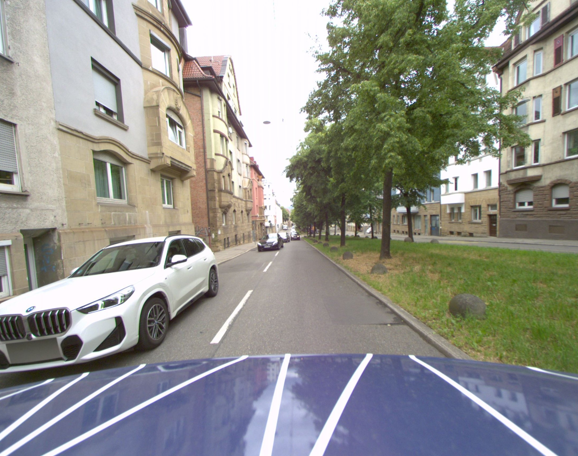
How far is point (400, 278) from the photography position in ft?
22.1

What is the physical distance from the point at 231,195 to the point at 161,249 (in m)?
19.4

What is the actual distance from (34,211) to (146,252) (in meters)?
4.37

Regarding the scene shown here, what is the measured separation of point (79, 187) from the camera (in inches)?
297

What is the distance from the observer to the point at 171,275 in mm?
4236

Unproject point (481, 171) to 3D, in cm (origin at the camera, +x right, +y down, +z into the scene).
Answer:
(1863, -549, 2361)

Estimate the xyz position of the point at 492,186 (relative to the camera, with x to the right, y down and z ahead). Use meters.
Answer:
(18.91, -3.84, 22.68)

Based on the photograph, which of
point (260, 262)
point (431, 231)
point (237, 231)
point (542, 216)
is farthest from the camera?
point (431, 231)

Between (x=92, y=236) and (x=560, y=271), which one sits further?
(x=92, y=236)

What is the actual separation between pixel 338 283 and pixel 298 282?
126 cm

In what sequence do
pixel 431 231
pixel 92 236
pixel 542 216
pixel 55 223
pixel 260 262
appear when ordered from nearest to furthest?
pixel 55 223 → pixel 92 236 → pixel 260 262 → pixel 542 216 → pixel 431 231

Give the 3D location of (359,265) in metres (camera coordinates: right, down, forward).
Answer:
(2.91, 1.55, 10.04)

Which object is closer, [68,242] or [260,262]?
[68,242]

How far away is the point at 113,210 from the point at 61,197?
2.03m

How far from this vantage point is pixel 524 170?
18741 millimetres

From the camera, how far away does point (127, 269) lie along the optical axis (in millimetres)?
5089

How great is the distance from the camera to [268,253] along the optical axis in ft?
60.4

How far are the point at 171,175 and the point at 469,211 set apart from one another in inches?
1103

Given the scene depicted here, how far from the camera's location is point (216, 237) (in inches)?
816

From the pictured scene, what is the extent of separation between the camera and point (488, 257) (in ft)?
29.4

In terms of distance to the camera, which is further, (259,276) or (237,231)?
(237,231)

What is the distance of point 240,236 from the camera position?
2886 centimetres

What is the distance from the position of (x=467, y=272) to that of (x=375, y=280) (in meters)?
2.31
